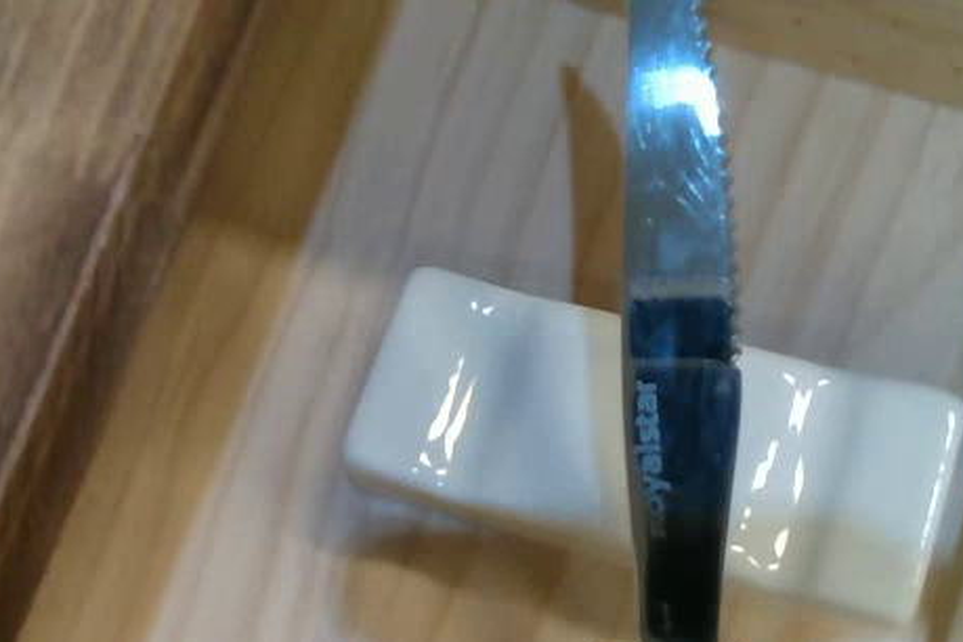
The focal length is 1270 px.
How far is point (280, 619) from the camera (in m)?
0.255
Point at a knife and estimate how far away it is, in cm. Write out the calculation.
Pixel: (680, 372)
Opposite edges: (624, 369), (737, 369)
Size in pixels = 737 - 624 = 113 px
Actual size ≈ 1.3 cm
Depth = focal length × actual size / size in pixels = 1270 × 1.3 / 113 = 14.6 cm
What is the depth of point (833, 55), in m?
0.237
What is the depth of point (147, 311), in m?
0.163
